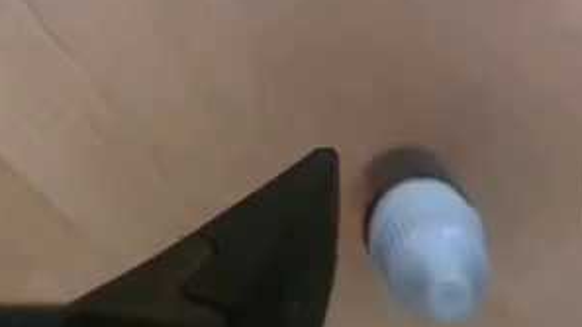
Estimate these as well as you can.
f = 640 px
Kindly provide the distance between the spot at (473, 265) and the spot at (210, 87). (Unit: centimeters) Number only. 6.0
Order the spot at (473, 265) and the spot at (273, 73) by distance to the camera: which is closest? spot at (473, 265)
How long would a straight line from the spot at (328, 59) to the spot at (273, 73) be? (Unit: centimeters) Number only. 1.1
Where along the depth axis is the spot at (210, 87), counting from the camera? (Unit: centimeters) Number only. 12.1
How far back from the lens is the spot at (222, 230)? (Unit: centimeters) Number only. 8.0
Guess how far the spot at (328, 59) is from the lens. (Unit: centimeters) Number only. 11.8
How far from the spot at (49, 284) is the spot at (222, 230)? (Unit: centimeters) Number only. 6.5
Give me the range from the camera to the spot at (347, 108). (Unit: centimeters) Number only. 12.0
